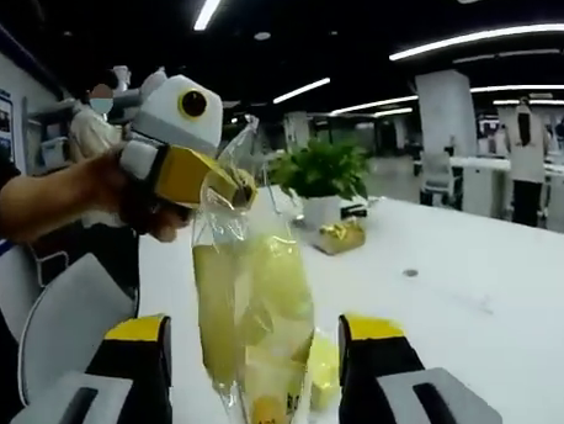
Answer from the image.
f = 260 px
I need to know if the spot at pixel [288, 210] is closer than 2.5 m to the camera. Yes
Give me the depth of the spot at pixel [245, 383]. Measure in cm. 8.6
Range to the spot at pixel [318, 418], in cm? 24.1
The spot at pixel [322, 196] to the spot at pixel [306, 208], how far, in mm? 74
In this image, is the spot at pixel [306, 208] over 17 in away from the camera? Yes
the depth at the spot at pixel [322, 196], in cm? 87.4
